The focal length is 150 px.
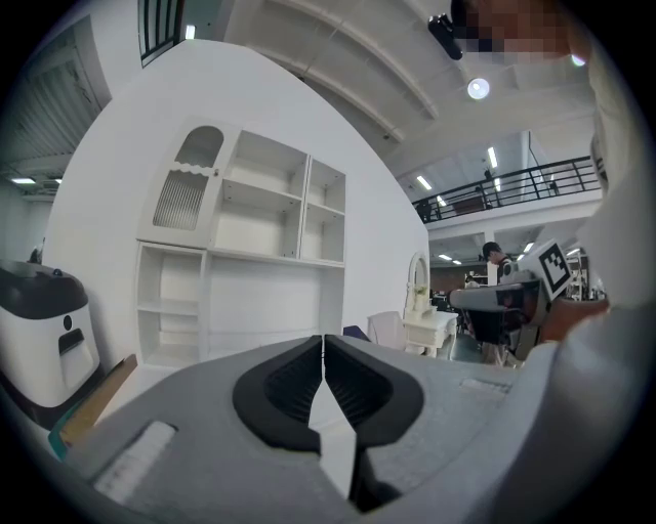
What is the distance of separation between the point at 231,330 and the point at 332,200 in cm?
105.2

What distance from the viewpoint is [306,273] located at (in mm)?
1021

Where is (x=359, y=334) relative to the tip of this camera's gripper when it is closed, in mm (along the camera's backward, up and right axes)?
(-1099, -581, 278)

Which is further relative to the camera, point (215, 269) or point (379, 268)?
point (379, 268)

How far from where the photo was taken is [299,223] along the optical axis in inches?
29.89

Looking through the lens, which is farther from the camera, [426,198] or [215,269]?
[426,198]

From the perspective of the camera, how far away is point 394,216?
169.9 cm

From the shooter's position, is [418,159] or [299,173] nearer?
[299,173]

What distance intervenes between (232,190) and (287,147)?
1.313ft

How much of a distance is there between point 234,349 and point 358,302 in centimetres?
96.9

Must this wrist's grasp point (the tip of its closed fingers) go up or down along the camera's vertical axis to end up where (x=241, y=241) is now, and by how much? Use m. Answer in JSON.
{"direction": "up", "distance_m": 0.156}

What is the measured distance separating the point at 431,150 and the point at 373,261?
4885 mm

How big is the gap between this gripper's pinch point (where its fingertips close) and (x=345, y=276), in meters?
0.79

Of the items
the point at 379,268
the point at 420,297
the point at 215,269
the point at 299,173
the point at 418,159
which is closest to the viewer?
the point at 215,269

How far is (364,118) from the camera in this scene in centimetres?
367.0

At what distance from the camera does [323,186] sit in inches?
44.32

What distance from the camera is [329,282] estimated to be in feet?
3.26

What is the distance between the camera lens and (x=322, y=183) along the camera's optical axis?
42.66 inches

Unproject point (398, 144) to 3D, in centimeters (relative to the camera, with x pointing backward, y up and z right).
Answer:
(-440.2, 403.4, 256.5)

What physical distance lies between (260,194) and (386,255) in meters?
1.30

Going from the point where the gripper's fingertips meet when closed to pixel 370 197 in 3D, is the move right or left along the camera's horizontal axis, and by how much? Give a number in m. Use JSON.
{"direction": "right", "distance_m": 0.453}

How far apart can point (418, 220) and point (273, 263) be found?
2.22 meters

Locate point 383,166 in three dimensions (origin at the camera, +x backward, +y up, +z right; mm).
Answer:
(-1733, 1191, 749)

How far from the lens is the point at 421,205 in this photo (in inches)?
172.38

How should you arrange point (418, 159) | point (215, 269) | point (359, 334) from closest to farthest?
point (215, 269)
point (359, 334)
point (418, 159)

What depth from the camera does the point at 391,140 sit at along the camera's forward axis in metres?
4.24

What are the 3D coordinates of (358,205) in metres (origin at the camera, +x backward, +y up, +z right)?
(-1.357, 0.496, 0.302)
